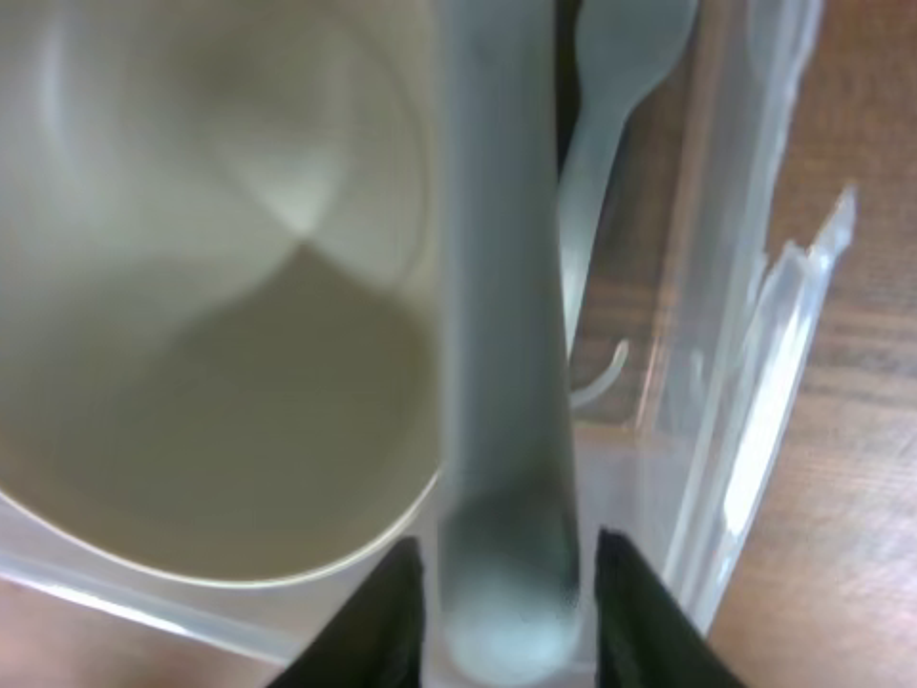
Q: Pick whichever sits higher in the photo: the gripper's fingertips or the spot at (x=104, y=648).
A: the gripper's fingertips
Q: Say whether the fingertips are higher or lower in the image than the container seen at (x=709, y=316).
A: lower
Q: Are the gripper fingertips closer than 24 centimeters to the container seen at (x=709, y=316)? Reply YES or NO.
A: YES
